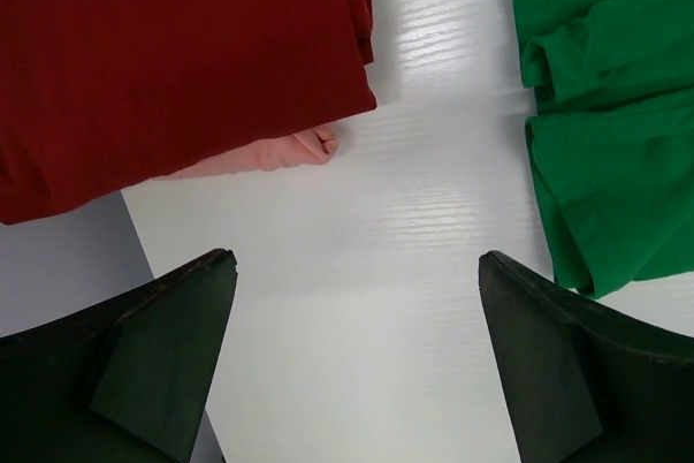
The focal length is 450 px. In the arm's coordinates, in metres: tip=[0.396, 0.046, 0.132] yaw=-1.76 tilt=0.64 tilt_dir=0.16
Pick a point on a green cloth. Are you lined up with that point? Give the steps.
Green cloth: pixel (625, 8)
Spot straight below the gripper: (411, 176)
Error right in the picture ≈ 0.096 m
Error up in the picture ≈ 0.084 m
Picture right, in the arm's axes = (cos(yaw), sin(yaw)) = (cos(-1.76), sin(-1.76)) = (-0.188, -0.982)
Picture up, in the arm's axes = (-sin(yaw), cos(yaw)) = (0.982, -0.188)
Move = error right × picture right + error up × picture up = 0.096 × (-0.188, -0.982) + 0.084 × (0.982, -0.188) = (0.064, -0.110) m
Target = tip + move = (0.396, 0.046) + (0.064, -0.110) = (0.460, -0.064) m
Length of the move = √(0.064² + (-0.110)²) = 0.127 m
Lined up (within 0.02 m)? 0.127 ≥ 0.02, so no
